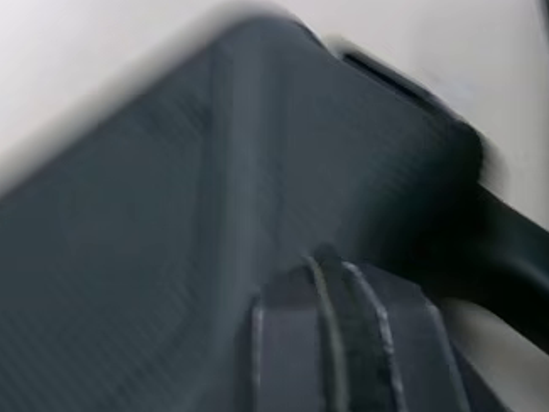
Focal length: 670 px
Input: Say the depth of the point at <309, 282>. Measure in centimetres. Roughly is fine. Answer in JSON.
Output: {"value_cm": 8}
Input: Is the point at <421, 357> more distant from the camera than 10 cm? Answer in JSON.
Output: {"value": false}
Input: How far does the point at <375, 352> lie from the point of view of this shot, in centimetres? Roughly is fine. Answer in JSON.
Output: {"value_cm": 6}
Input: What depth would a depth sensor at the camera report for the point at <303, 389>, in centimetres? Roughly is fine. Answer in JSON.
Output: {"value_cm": 6}
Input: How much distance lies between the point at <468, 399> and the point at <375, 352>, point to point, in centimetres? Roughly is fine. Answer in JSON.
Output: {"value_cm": 1}
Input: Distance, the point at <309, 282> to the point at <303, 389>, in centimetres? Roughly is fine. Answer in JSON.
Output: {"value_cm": 2}
